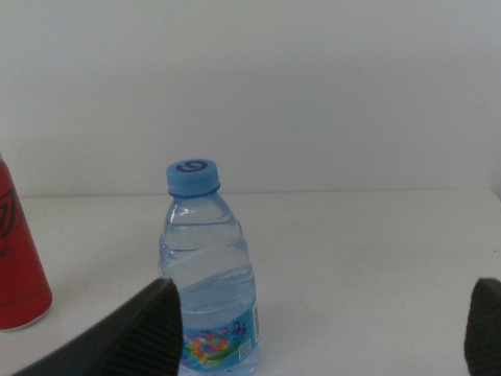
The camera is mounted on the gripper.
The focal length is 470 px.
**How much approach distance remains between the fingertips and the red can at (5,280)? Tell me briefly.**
9.5 in in the pointing direction.

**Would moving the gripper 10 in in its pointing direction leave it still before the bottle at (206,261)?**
No

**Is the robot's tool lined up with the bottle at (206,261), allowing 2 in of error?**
No

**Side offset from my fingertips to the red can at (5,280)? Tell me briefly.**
My estimate is 9.9 in to the left.

